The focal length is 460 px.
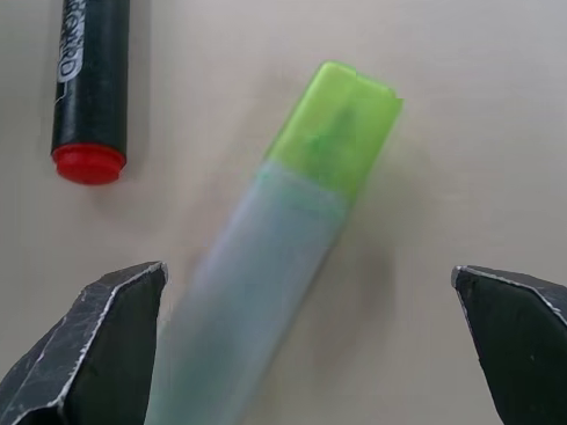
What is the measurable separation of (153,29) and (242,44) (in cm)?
2.8

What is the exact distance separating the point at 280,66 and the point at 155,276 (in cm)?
8.0

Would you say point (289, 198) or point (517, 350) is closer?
point (517, 350)

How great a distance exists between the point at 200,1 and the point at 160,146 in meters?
0.052

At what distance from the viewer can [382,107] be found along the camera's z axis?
0.127m

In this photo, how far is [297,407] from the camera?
0.368 ft

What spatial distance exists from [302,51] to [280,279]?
0.074 metres

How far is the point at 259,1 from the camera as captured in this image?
5.91 inches

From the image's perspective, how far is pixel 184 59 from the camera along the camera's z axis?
0.461 feet

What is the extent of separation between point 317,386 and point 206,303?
3.5cm

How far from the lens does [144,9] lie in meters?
0.144

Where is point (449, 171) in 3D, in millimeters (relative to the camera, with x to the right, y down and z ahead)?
(49, -12, 136)

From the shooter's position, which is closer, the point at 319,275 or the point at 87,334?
the point at 87,334

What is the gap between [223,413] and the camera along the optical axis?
108mm

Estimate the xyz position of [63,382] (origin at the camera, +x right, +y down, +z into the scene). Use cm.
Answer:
(-2.8, 2.2, 5.7)

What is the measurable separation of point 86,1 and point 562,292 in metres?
0.140

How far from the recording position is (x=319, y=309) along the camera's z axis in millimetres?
121

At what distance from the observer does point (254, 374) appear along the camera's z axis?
0.112 m

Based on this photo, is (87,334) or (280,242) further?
(280,242)

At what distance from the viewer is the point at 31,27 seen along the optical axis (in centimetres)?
14.0

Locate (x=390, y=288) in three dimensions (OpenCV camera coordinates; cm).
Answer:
(2.9, 2.1, 12.4)
